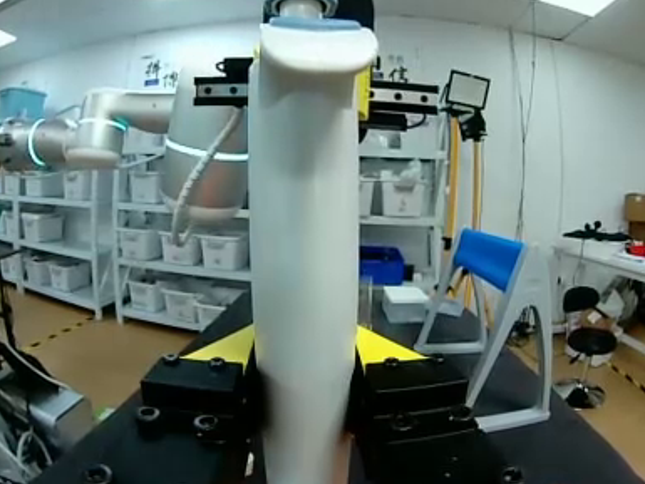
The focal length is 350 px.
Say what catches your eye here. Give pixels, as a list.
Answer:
- pipette (304, 277)

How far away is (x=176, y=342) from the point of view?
2.288m

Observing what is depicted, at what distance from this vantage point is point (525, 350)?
227.6cm

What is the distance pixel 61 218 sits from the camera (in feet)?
9.010

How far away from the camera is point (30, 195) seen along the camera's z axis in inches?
95.45

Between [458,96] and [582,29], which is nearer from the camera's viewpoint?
[458,96]

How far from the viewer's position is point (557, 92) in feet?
8.087

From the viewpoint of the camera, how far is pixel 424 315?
892 millimetres

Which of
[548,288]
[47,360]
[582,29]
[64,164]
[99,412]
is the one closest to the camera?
[548,288]

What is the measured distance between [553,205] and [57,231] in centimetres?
456.3

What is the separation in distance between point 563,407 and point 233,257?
2.113 meters

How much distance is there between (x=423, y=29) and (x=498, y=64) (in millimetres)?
723

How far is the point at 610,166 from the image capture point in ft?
8.160

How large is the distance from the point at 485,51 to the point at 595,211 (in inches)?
70.38

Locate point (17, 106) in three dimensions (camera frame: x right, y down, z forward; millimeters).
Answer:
(-2969, -1208, 2281)

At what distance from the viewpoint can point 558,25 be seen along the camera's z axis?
214.5 centimetres

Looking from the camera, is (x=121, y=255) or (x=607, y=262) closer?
(x=607, y=262)

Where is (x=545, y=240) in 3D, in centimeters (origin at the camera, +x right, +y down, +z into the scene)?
(192.6, 4.2, 262.8)
